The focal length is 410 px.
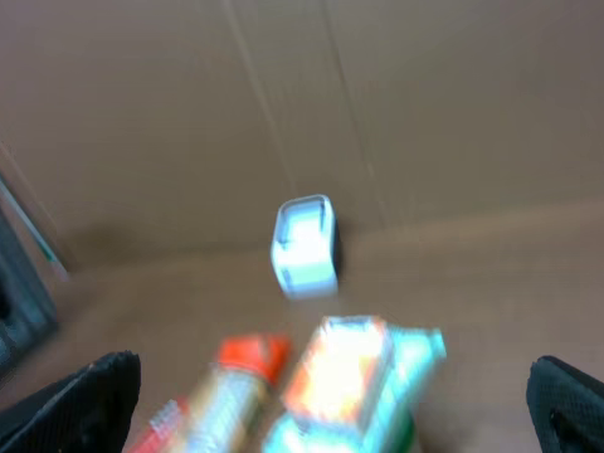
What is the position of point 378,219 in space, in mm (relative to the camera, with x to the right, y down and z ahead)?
(131, -12, 692)

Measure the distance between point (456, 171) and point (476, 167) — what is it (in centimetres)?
3.0

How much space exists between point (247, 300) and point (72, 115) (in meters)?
0.501

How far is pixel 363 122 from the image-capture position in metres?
0.617

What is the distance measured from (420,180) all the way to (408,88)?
0.143 metres

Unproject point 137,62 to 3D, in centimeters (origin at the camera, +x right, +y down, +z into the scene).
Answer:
(-27.1, -27.2, 69.7)

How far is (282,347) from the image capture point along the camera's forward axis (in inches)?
19.07

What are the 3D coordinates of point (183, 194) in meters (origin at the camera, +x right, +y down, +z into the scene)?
(-0.228, -0.062, 0.812)

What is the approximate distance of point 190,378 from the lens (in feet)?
1.734

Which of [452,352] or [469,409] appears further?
[452,352]

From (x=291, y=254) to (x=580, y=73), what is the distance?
0.450 meters

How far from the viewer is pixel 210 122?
27.92 inches

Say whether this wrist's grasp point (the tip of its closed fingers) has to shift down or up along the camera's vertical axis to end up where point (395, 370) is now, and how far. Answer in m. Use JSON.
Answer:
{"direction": "down", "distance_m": 0.066}

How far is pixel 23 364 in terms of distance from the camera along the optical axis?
694mm

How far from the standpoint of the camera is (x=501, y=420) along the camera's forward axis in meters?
0.332

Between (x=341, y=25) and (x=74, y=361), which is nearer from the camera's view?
(x=341, y=25)

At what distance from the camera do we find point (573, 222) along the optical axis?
531 mm

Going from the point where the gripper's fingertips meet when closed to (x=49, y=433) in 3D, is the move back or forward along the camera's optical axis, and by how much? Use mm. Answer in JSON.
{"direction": "back", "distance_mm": 24}

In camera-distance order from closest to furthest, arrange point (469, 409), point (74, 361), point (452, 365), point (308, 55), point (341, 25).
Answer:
point (469, 409) → point (452, 365) → point (341, 25) → point (308, 55) → point (74, 361)

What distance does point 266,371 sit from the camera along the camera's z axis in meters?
0.451

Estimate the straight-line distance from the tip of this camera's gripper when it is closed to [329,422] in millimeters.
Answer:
173

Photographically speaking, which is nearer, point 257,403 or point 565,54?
point 257,403

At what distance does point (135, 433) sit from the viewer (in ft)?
1.559

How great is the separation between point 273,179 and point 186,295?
0.828 ft

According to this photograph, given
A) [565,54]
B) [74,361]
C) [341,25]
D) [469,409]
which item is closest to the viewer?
[469,409]

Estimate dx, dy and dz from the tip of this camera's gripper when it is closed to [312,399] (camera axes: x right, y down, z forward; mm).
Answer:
(0, 76, 167)

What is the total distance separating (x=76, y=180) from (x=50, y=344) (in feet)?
1.107
